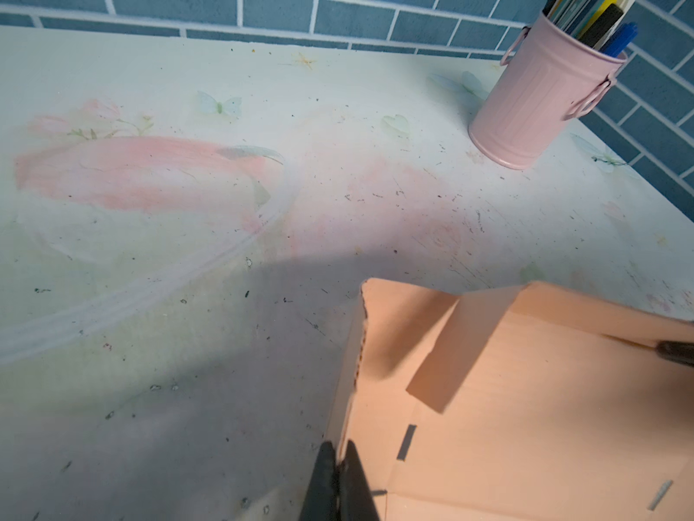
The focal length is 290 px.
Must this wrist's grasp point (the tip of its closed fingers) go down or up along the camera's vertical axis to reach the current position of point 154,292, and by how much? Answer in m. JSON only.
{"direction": "up", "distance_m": 0.039}

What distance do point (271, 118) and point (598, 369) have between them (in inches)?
12.26

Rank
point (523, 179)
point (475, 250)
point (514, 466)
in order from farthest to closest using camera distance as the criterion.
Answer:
point (523, 179)
point (475, 250)
point (514, 466)

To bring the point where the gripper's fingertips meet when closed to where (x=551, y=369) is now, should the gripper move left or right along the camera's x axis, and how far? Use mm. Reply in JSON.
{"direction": "right", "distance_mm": 99}

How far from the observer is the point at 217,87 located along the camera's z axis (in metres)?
0.31

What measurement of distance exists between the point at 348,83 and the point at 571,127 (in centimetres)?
39.4

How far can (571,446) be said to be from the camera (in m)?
0.14

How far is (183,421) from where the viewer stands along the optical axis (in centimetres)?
14.3

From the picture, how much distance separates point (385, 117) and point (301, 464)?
13.62 inches

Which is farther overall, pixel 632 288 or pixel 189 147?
pixel 632 288

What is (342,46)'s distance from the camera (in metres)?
0.44

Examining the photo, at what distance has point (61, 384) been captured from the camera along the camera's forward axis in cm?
13.7

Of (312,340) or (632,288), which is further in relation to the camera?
(632,288)

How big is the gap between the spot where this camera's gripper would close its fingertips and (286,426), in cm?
7.7

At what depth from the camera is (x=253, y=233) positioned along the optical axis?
0.22 meters

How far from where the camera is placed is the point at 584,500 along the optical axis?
0.495 ft

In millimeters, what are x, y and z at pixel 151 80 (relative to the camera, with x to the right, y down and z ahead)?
(-186, -159, 283)

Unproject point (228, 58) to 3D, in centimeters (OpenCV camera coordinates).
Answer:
(-13.3, -20.9, 33.9)

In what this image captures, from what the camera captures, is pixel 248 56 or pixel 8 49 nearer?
pixel 8 49

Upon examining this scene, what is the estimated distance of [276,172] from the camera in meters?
0.26

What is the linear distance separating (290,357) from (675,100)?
713 millimetres

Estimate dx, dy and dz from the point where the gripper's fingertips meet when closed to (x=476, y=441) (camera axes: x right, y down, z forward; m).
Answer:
(0.068, 0.025, 0.050)

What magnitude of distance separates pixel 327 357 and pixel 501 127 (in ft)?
1.08

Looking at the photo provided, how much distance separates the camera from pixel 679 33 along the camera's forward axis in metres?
0.50

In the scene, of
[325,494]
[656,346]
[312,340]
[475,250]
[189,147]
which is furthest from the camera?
[475,250]

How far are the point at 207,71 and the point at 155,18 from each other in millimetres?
83

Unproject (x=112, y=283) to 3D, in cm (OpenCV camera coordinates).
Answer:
(-14.2, 1.3, 17.1)
